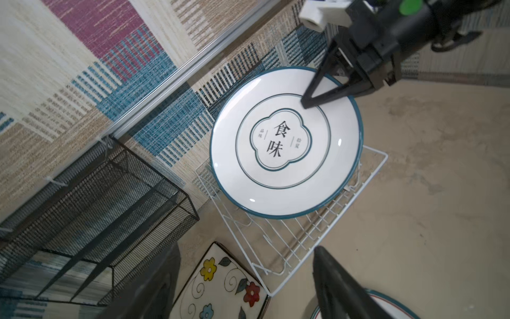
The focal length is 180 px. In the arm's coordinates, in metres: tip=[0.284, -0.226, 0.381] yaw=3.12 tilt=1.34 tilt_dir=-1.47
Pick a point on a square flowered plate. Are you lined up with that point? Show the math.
Square flowered plate: pixel (220, 281)
Going straight down, the gripper lands: below the picture
Offset right in the picture ≈ -0.243 m
Offset up in the picture ≈ 0.097 m
Picture right, in the arm's axes = (cos(yaw), sin(yaw)) = (cos(3.12), sin(3.12)) = (-1.000, 0.022)
Picture up, in the arm's axes = (-sin(yaw), cos(yaw)) = (-0.022, -1.000)
Move = offset right * picture right + offset up * picture up = -0.243 * (-1.000, 0.022) + 0.097 * (-0.022, -1.000) = (0.241, -0.102) m
Goal = tip + move = (0.284, -0.226) + (0.241, -0.102) = (0.525, -0.328) m
Length of the move = sqrt(0.241^2 + (-0.102)^2) = 0.262 m
Lined up (within 0.02 m)? 0.262 >= 0.02, so no
